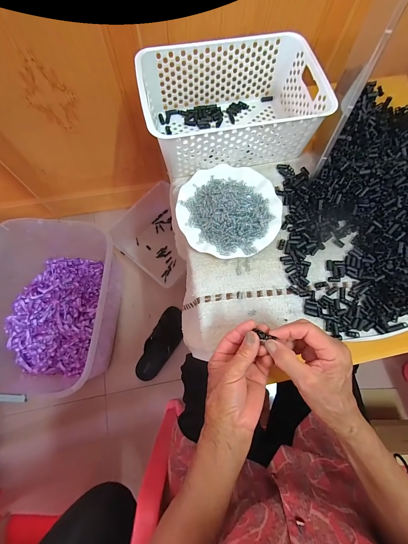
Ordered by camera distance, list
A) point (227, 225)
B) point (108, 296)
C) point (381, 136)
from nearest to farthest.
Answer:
point (227, 225), point (381, 136), point (108, 296)

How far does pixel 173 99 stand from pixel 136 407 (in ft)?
2.818

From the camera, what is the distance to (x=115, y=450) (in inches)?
29.96

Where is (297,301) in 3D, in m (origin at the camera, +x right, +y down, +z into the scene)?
(0.155, 0.050, 0.410)

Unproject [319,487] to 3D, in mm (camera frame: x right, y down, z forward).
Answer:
(162, 304, 348)

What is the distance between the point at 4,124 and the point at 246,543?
2.914 feet

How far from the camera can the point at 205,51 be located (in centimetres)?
44.6

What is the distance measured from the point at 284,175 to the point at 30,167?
2.360ft

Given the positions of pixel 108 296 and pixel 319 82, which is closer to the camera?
pixel 319 82

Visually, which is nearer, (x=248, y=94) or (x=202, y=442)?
(x=202, y=442)

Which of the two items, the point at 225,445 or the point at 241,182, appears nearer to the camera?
the point at 225,445

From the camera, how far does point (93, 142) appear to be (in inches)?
27.41

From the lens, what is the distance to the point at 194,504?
0.276 metres

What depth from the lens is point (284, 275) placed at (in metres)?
0.424

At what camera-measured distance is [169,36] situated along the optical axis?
1.638 feet

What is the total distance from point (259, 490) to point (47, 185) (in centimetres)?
95.6

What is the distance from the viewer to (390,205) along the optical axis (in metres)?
0.414

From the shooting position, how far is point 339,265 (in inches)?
16.83

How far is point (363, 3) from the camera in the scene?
1.657ft

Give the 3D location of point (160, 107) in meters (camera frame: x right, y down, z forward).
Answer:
(-0.091, -0.343, 0.512)

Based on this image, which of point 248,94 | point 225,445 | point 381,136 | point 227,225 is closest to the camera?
point 225,445

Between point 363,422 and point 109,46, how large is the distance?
746 millimetres

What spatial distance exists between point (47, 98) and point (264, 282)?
2.084 feet
